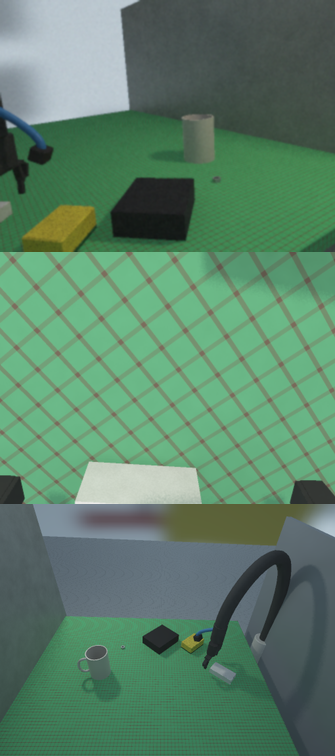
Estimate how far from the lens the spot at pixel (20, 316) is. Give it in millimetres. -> 109 millimeters
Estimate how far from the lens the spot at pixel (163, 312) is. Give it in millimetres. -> 109 millimeters
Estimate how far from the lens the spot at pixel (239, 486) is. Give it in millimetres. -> 141 millimeters
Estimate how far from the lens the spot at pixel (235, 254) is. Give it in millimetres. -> 102 millimeters
